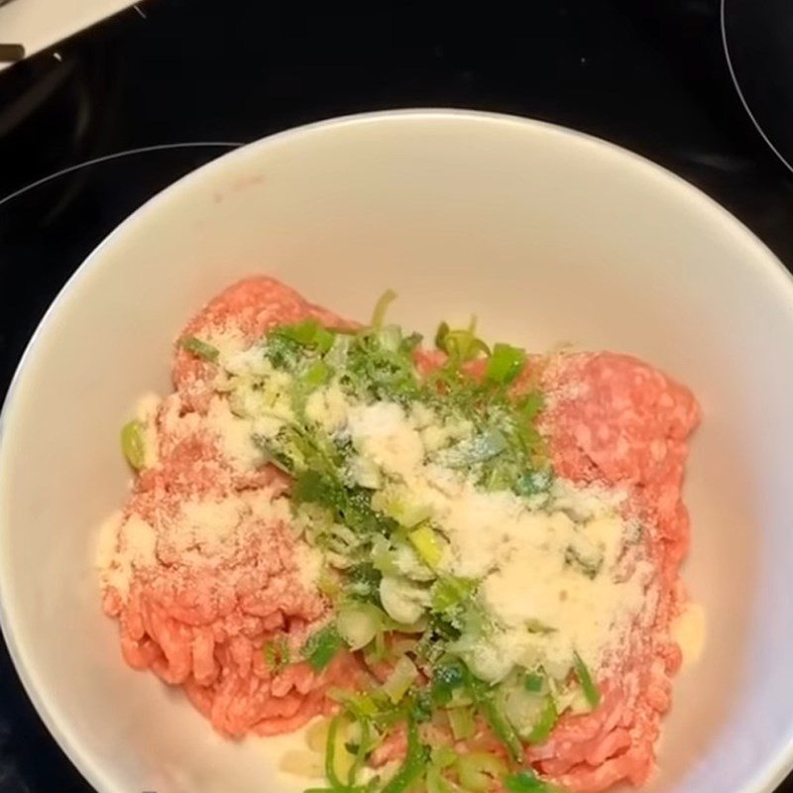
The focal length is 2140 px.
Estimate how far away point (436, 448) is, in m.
0.596
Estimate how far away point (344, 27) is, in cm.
72.3
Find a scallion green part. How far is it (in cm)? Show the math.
Position in the image: (587, 682)
Edge pixels: (575, 652), (596, 707)
Apparent size = sqrt((596 - 575)**2 + (707 - 652)**2) = 59 px
Real size ~ 1.6 cm
Distance from the camera = focal length * real size / apparent size = 2140 * 1.6 / 59 = 58.0 cm
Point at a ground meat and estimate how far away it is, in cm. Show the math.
Position in the image: (277, 600)
Edge pixels: (103, 595), (683, 550)
Apparent size = sqrt((683 - 103)**2 + (595 - 550)**2) = 582 px
Real size ~ 16.3 cm
Distance from the camera = focal length * real size / apparent size = 2140 * 16.3 / 582 = 59.9 cm
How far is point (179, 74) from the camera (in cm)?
71.2
